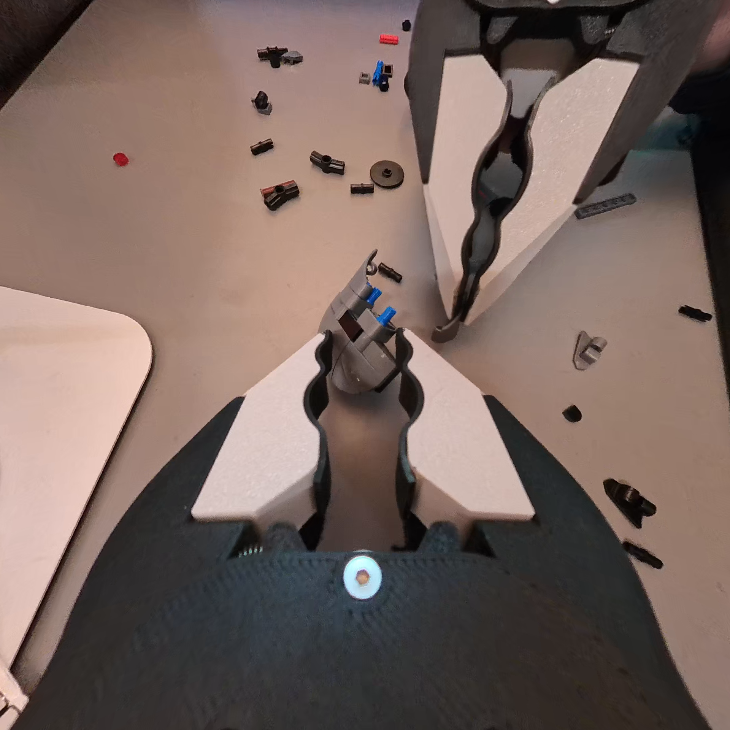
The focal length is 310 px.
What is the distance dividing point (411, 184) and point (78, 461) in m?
0.25

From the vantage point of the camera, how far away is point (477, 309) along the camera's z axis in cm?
15.0

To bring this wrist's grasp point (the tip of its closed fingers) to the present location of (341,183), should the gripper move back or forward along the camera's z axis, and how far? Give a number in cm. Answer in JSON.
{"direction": "forward", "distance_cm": 6.1}

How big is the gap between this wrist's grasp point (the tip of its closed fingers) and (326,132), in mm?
175

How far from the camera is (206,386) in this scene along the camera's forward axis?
165 mm

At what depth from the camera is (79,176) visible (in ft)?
0.66

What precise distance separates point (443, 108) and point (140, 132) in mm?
222

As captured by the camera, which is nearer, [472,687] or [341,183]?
[472,687]

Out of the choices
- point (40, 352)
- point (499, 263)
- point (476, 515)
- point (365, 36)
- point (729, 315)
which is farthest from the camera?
point (365, 36)

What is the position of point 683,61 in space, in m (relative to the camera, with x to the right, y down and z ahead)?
(0.098, -0.093, 0.094)

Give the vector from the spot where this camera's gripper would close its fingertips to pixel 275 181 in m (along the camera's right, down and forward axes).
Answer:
(-0.061, -0.111, 0.059)

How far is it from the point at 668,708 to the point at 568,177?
141 millimetres

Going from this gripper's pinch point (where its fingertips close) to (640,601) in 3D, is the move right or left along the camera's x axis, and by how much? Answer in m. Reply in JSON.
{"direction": "right", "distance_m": 0.045}

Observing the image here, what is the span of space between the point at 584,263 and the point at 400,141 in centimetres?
15.7

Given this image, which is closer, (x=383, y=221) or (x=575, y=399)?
(x=575, y=399)

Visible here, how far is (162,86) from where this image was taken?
9.09 inches

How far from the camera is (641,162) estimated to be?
0.768 ft

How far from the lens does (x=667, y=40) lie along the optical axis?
9.4 centimetres

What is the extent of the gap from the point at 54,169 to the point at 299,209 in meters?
0.16

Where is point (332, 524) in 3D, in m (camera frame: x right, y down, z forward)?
(-0.016, 0.077, 0.148)

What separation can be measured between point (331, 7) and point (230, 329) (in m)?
0.32

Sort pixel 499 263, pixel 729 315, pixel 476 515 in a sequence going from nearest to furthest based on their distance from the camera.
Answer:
pixel 476 515, pixel 499 263, pixel 729 315

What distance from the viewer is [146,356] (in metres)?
0.17

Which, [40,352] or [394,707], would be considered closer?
[394,707]

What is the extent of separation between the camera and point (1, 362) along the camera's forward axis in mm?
159

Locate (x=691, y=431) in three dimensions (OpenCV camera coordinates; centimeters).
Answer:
(18.3, 3.7, 17.2)

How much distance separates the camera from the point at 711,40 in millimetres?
151
